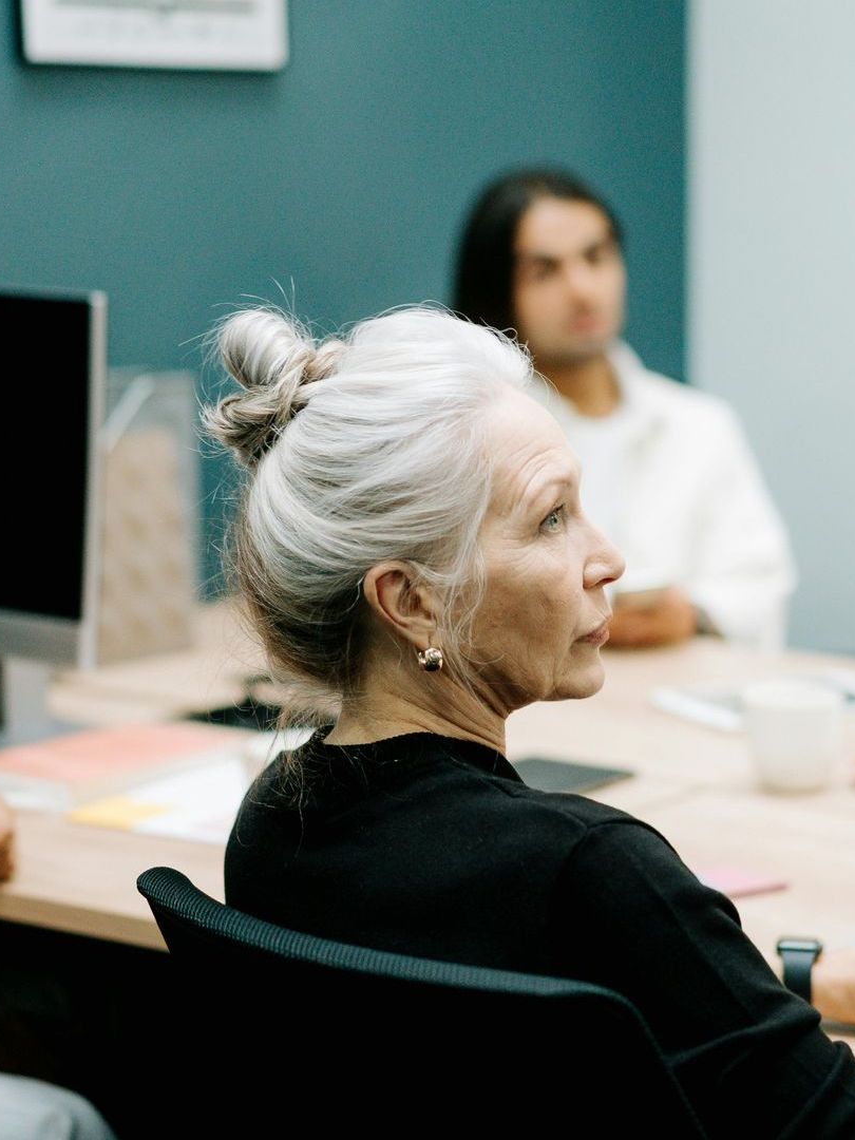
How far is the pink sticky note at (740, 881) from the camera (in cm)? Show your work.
Endpoints: (693, 871), (788, 884)
Physical span ≈ 9.0 cm
Span in pixels = √((788 - 693)² + (884 - 871)²) = 96 px
Focal length ≈ 1940 px
Depth = focal length × physical span / span in pixels = 1940 × 9.0 / 96 = 181.9 cm
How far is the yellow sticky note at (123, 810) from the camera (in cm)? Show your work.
Endpoints: (68, 817), (167, 808)
Physical span ≈ 10.7 cm
Span in pixels = √((167 - 68)² + (817 - 808)²) = 99 px
Depth = focal length × physical span / span in pixels = 1940 × 10.7 / 99 = 209.7 cm
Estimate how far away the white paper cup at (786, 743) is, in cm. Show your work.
Endpoints: (792, 678), (792, 793)
Physical span ≈ 12.7 cm
Span in pixels = 793 - 678 = 115 px
Depth = focal length × physical span / span in pixels = 1940 × 12.7 / 115 = 214.2 cm
